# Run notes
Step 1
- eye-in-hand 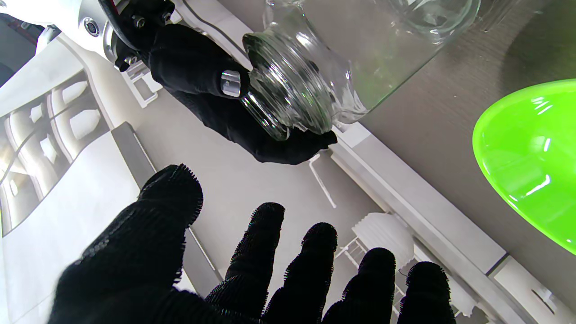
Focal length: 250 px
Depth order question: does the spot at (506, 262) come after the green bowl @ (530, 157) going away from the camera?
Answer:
Yes.
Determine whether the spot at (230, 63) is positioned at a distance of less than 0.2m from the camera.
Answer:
Yes.
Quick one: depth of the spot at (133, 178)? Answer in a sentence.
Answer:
From where the picture was taken, the spot at (133, 178) is about 0.587m away.
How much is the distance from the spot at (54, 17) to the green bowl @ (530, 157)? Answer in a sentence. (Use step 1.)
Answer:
The real-world distance between the spot at (54, 17) and the green bowl @ (530, 157) is approximately 0.404m.
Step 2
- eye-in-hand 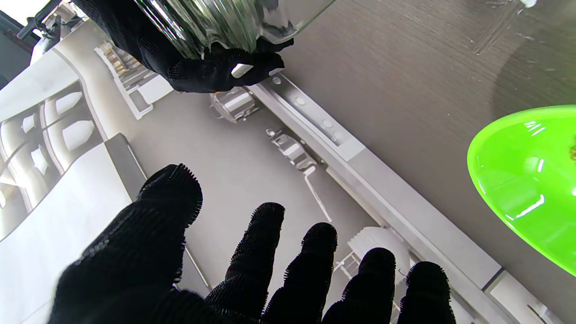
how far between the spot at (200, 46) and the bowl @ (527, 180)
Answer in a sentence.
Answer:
The distance of the spot at (200, 46) from the bowl @ (527, 180) is about 0.278m.
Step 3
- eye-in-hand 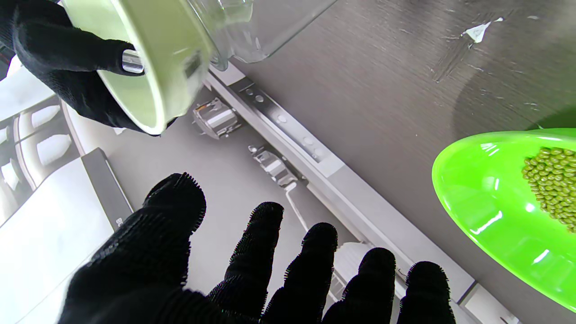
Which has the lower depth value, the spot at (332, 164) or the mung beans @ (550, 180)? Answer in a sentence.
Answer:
Of the two, the spot at (332, 164) and the mung beans @ (550, 180), the one nearest the camera is the mung beans @ (550, 180).
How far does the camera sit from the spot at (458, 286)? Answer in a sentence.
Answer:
The camera is separated from the spot at (458, 286) by 0.435m.
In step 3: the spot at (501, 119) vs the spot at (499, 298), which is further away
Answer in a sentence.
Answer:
Ranking the spot at (501, 119) and the spot at (499, 298) by depth, the farther comes out as the spot at (499, 298).
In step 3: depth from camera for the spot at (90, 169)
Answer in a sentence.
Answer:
The camera's distance to the spot at (90, 169) comes out to 0.604m.
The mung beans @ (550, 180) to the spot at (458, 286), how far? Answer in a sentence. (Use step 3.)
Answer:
The 3D distance between the mung beans @ (550, 180) and the spot at (458, 286) comes to 0.346m.
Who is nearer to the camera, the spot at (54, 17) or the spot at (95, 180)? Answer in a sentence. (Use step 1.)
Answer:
Weighing the spot at (54, 17) against the spot at (95, 180) for camera distance, the nearer is the spot at (54, 17).
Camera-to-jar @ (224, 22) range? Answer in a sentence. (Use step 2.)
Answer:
The jar @ (224, 22) lies at roughly 0.141m from the camera.
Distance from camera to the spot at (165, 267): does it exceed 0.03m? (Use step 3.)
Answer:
Yes.
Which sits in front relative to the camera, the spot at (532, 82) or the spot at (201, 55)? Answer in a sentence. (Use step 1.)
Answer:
For the spot at (532, 82) versus the spot at (201, 55), closer to the camera is the spot at (201, 55).
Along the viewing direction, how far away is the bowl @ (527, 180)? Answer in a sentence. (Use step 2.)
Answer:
The depth of the bowl @ (527, 180) is 0.205m.
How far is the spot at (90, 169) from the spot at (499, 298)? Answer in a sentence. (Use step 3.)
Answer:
A string stretched from the spot at (90, 169) to the spot at (499, 298) would measure 0.887m.
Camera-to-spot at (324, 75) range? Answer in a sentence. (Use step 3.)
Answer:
The spot at (324, 75) is at a depth of 0.366m.
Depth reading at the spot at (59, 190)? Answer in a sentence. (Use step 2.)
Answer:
The spot at (59, 190) sits 0.614m from the camera.
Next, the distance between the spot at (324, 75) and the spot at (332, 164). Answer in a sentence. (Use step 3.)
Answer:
distance from the spot at (324, 75) to the spot at (332, 164) is roughly 0.245m
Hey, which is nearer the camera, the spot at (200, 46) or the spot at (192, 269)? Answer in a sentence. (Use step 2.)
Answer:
Of the two, the spot at (200, 46) and the spot at (192, 269), the one nearest the camera is the spot at (200, 46).
